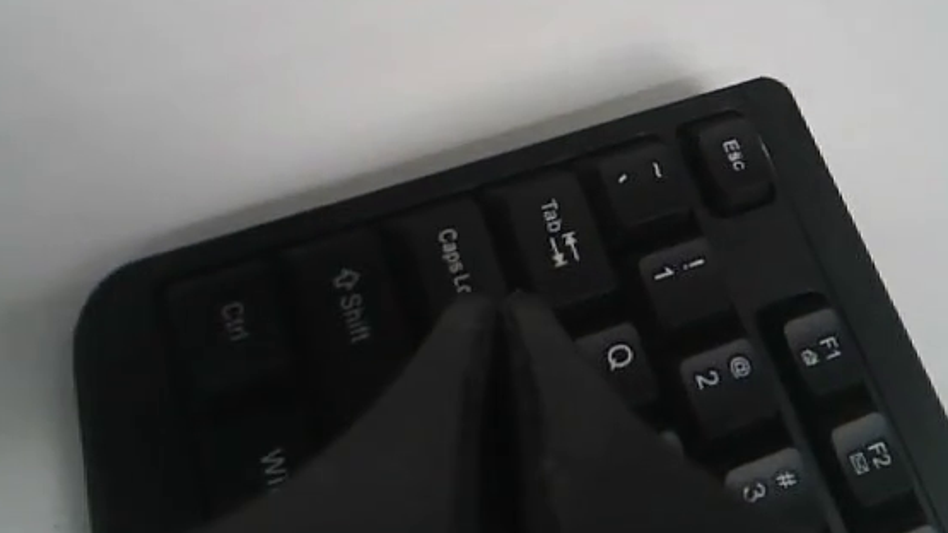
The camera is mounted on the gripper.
[request] By how much should the gripper move forward to bring its tips level with the keyboard at <694, 282> (centimetres)? Answer in JSON.
[reply] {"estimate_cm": 3}
[request] For alignment with the keyboard at <694, 282>, how should the TCP move sideways and vertically in the tool frame (centimetres)? Answer in JSON. Count right and up as positive.
[reply] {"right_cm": 4, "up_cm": 0}
